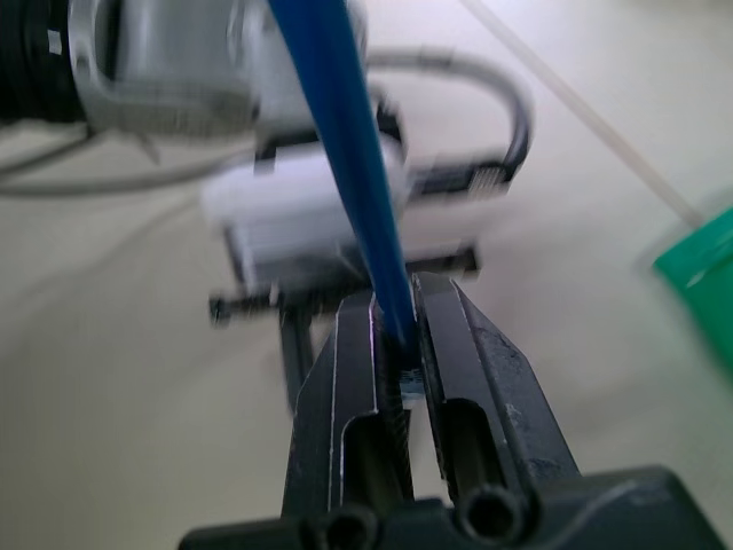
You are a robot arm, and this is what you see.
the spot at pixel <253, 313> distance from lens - 0.169m
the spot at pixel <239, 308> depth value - 0.171m
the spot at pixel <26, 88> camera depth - 0.150m
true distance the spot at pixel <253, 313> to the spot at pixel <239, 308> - 0.006m
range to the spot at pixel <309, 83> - 0.049m
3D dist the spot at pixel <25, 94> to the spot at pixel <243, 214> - 0.096m
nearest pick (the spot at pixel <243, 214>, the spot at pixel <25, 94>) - The spot at pixel <243, 214>
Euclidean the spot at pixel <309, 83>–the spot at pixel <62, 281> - 0.238m
